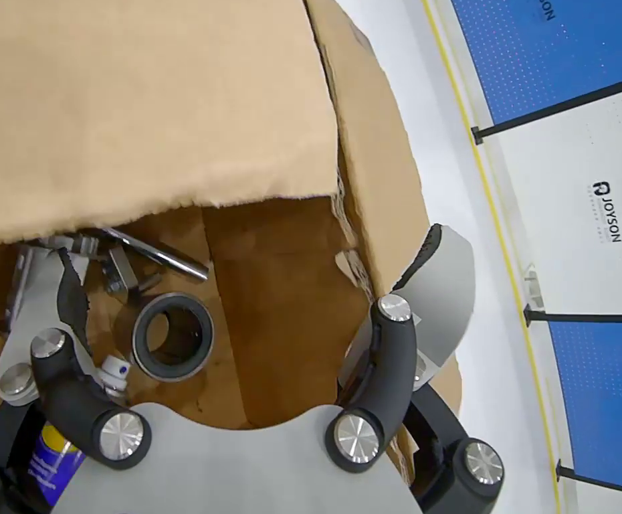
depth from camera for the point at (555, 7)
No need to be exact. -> Roughly 77 in.
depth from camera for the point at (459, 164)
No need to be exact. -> Roughly 87 in.
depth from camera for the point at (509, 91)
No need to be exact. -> Roughly 90 in.
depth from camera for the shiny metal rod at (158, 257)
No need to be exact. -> Roughly 9 in.
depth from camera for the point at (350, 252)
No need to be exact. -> Roughly 7 in.
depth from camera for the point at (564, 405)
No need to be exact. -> Roughly 112 in.
